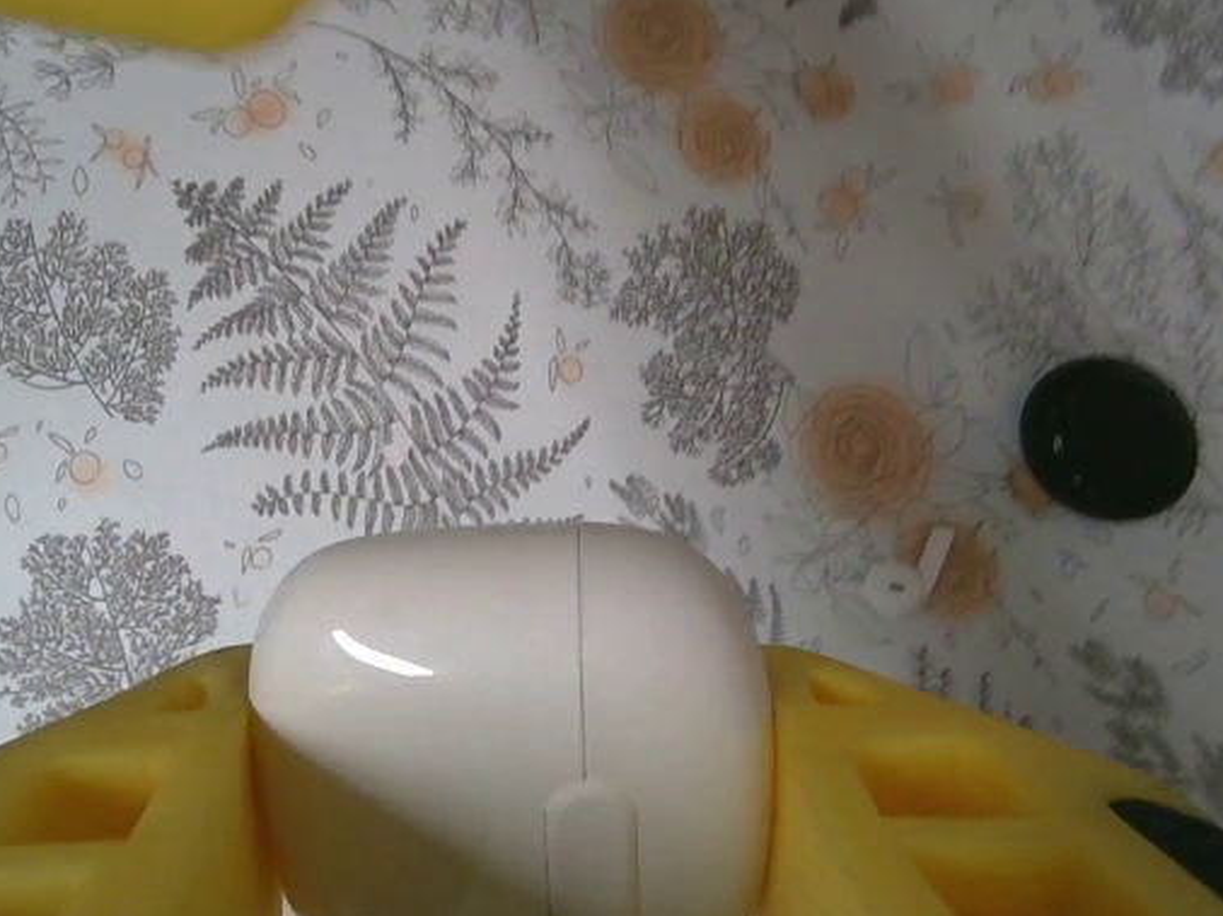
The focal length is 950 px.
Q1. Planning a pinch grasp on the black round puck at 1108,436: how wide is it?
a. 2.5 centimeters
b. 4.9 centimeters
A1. b.

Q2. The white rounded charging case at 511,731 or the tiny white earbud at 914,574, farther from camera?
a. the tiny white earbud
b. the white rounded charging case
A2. a.

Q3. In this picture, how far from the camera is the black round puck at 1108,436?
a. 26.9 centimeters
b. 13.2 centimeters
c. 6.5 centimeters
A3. a.

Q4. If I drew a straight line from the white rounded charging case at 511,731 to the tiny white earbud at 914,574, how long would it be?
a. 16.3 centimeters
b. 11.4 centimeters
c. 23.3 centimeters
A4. c.

